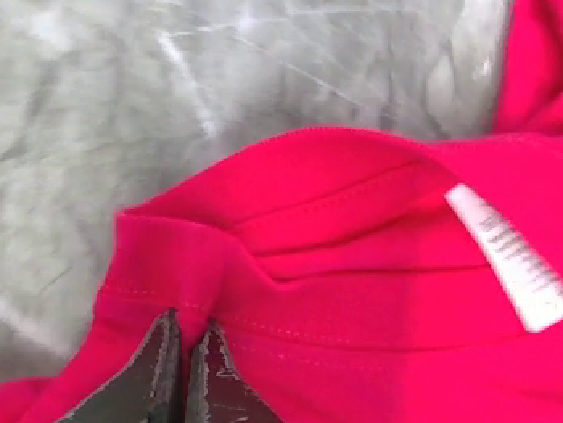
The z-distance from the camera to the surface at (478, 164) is one hundred forty millimetres.
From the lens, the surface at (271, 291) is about one hundred forty-nine millimetres away.
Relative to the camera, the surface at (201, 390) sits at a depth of ninety-seven millimetres.
